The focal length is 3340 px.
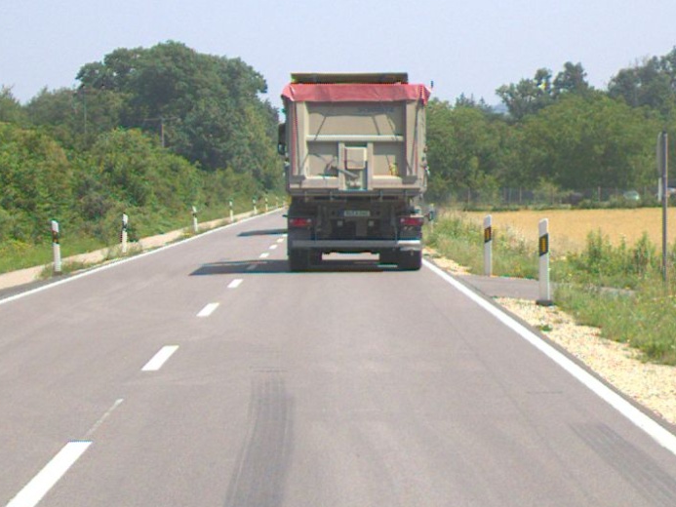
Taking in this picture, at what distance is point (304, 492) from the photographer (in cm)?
1660

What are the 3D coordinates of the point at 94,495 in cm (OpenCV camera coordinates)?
(-119, 118, 1633)

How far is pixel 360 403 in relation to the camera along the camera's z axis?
23425 millimetres

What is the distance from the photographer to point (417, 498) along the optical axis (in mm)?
16370

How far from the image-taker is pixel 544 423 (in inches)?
842

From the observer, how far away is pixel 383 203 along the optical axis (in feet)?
197

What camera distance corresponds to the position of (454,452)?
19.1 metres

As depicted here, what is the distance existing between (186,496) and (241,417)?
5.55 meters

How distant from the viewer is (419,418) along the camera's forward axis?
71.3 feet

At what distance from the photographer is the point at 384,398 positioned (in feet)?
78.9

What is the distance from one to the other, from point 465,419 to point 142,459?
3667 millimetres

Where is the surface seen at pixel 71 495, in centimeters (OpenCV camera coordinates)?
(-131, 119, 1645)

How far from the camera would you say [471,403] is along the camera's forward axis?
23.4m

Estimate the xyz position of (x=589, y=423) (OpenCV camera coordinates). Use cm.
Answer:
(161, 109, 2142)
